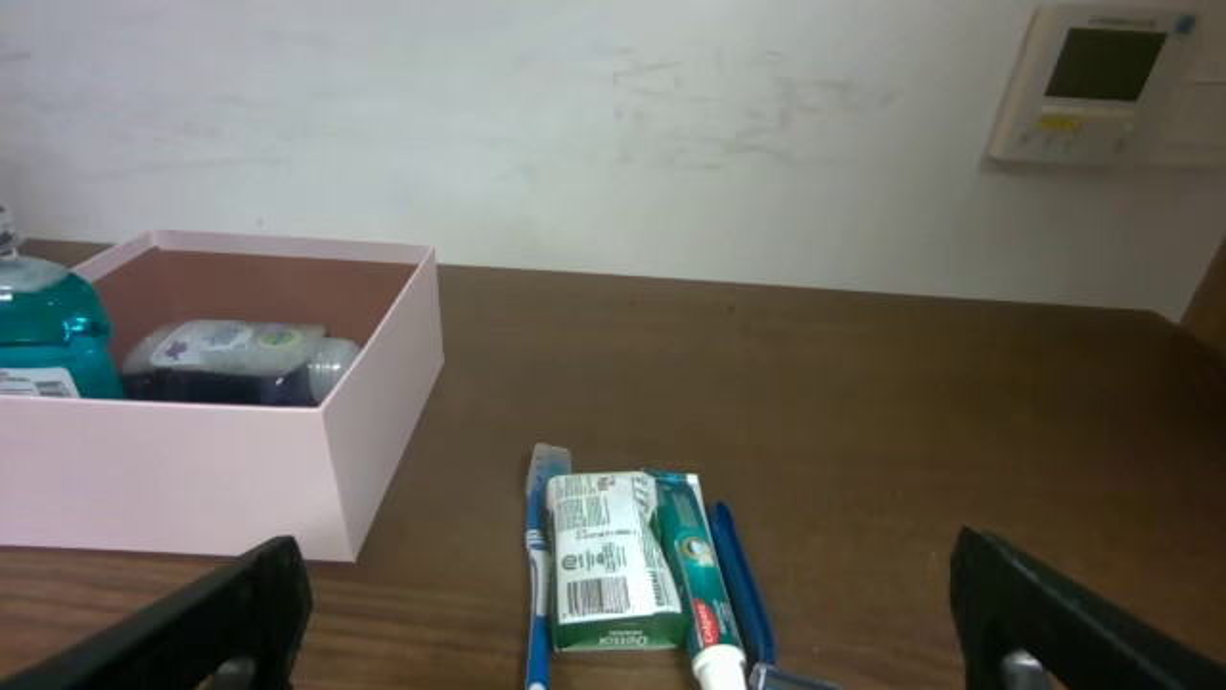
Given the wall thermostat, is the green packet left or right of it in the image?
left

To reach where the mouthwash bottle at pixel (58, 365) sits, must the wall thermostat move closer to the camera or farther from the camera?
closer

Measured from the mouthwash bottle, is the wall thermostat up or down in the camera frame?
up

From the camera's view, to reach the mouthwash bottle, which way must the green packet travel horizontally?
left

